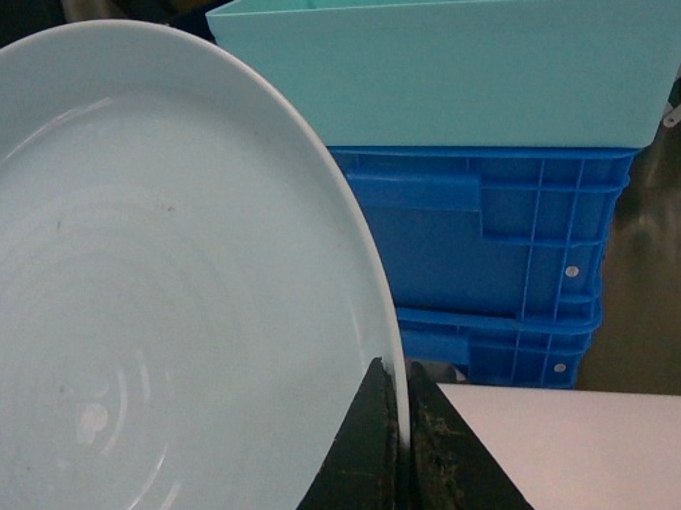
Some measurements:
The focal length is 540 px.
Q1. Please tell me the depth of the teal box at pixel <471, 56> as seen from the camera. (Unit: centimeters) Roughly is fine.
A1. 35cm

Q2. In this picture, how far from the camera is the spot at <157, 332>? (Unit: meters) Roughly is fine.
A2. 0.12m

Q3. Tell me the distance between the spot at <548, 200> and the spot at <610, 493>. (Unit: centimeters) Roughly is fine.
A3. 22cm

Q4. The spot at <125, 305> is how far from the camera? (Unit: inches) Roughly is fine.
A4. 5in

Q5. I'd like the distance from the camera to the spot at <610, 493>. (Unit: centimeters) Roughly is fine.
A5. 38cm

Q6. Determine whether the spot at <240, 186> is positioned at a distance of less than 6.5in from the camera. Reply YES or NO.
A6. YES

